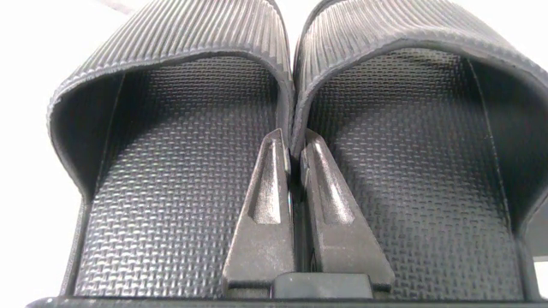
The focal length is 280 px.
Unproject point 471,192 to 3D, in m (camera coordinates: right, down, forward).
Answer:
(0.086, 0.017, 0.120)

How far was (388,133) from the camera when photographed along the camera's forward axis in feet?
0.43

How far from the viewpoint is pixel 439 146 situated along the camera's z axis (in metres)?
0.13

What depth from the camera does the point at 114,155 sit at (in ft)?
0.42

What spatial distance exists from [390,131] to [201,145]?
0.09 meters

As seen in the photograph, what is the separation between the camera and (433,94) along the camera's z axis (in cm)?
13.7

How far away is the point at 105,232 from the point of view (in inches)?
4.47

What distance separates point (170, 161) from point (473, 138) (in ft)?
0.46

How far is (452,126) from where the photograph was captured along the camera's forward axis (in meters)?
0.13

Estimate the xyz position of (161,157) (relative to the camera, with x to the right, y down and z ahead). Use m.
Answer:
(-0.051, 0.002, 0.129)

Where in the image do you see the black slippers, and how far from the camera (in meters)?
(171,197), 0.120 meters

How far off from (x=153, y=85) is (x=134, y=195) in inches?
2.29

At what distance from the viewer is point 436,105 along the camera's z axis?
0.14m

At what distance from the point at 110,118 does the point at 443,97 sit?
6.43 inches

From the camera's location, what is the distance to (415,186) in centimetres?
12.1

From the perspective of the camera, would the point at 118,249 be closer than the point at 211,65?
Yes
